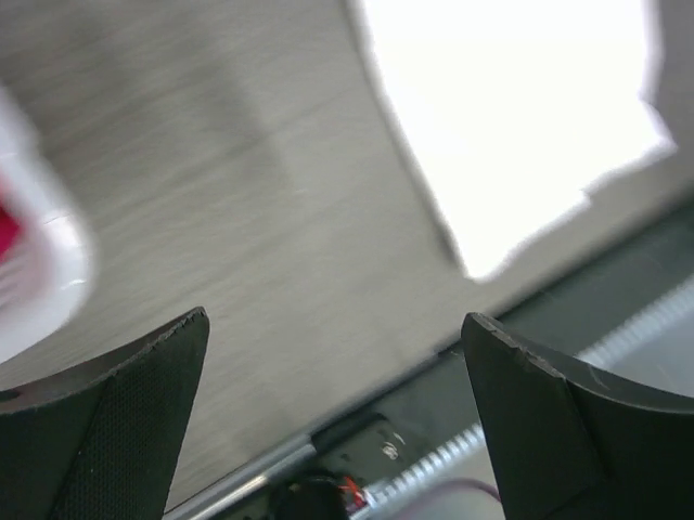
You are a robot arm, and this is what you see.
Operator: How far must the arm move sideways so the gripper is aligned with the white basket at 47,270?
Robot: left: 108 mm
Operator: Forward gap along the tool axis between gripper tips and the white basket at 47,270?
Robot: 17 mm
